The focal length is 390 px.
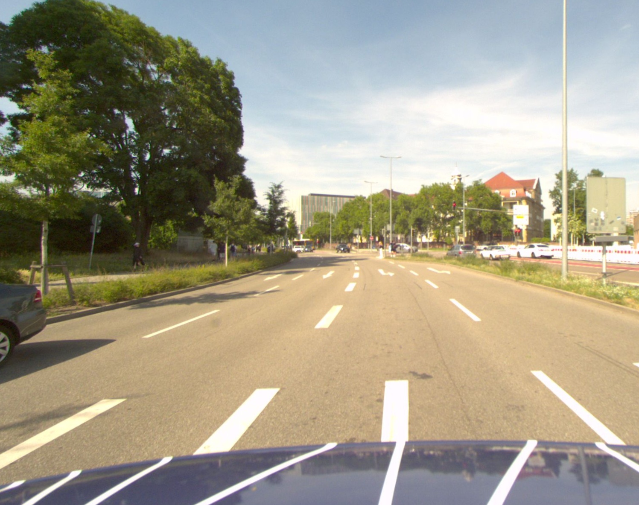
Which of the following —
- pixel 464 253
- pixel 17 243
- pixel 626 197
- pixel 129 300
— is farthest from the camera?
pixel 17 243

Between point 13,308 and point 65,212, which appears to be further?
point 65,212

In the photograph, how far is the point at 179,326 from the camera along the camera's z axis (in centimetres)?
941

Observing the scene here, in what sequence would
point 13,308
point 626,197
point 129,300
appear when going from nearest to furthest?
point 13,308
point 626,197
point 129,300

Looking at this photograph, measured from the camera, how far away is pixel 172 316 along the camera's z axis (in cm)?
1088

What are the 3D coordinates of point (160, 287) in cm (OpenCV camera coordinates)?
(-511, 119, 1468)

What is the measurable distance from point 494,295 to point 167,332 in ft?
28.2

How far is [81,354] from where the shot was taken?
739 centimetres

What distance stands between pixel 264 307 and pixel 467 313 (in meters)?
5.73

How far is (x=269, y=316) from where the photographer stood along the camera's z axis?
10089 mm

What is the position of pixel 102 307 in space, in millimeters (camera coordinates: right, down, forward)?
(-5776, 1524, 12400)

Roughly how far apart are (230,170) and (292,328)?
1028 inches

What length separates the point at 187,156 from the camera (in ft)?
97.7

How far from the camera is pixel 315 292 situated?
47.3ft

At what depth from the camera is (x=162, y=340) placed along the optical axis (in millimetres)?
8010

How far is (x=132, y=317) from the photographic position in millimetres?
11154

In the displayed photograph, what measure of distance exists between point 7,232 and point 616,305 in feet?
124

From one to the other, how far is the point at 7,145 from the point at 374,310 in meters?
9.01

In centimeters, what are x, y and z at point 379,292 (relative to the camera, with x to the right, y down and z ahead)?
(216, 139, 1323)

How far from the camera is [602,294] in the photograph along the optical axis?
27.0 feet

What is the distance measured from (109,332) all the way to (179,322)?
1359 millimetres

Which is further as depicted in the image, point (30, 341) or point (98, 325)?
point (98, 325)

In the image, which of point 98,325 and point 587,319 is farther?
point 98,325
